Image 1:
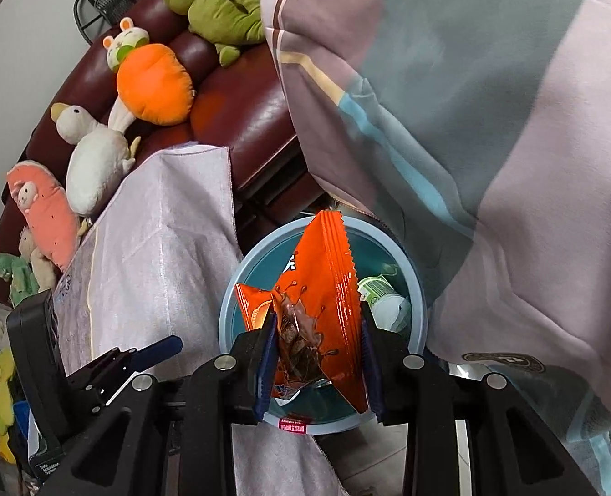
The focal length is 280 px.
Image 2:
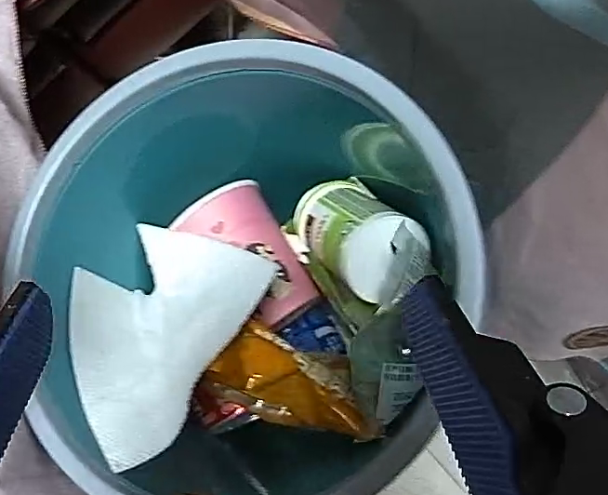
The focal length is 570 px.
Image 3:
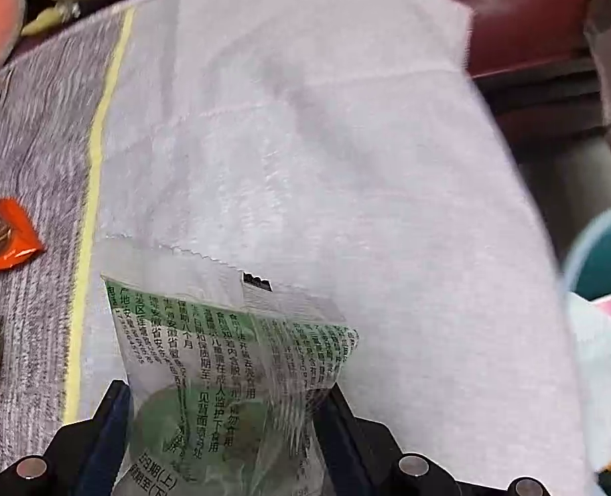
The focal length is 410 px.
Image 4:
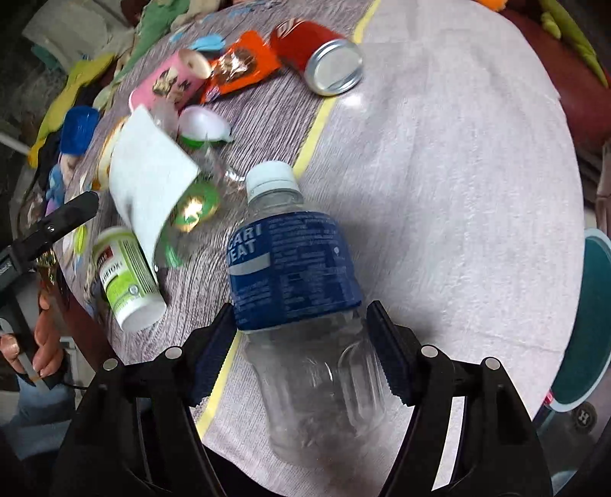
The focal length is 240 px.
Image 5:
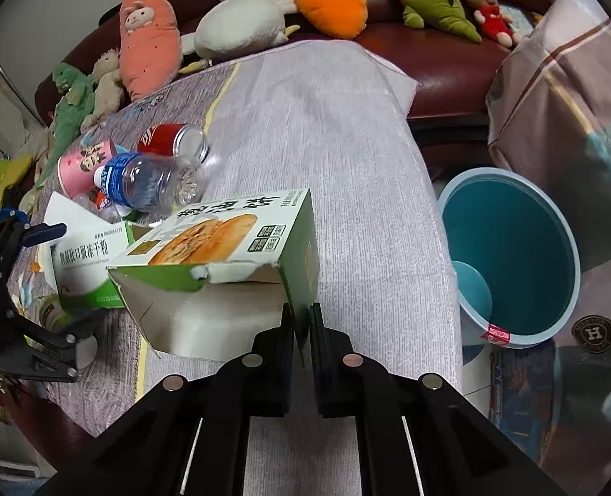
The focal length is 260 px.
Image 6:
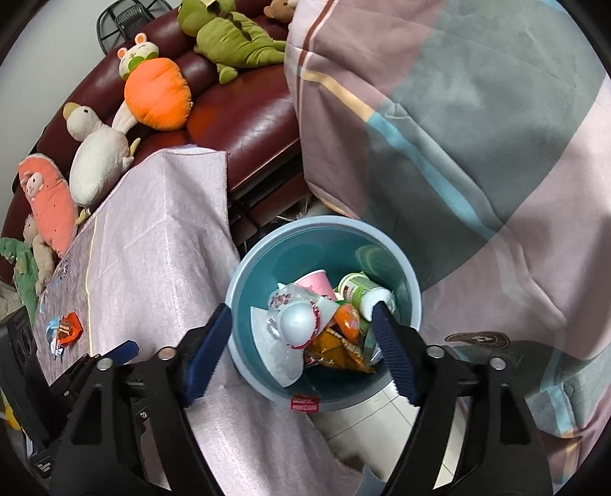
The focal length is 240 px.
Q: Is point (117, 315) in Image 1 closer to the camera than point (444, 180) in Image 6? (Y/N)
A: N
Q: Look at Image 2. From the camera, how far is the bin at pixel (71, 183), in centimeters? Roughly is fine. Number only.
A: 29
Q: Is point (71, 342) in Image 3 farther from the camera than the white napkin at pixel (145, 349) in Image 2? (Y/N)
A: N
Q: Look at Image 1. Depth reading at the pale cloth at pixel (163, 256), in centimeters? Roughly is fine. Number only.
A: 34
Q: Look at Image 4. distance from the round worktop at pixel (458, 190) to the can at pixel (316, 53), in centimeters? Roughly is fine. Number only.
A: 14
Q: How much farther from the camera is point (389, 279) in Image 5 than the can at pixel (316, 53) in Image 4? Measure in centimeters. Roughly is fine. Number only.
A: 5
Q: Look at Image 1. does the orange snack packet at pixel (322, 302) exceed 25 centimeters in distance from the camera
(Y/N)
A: N
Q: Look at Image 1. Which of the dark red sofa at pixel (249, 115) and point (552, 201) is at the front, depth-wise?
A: point (552, 201)
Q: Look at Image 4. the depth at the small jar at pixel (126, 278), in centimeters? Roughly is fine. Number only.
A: 15
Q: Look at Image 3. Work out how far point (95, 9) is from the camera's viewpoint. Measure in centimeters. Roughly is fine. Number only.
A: 47
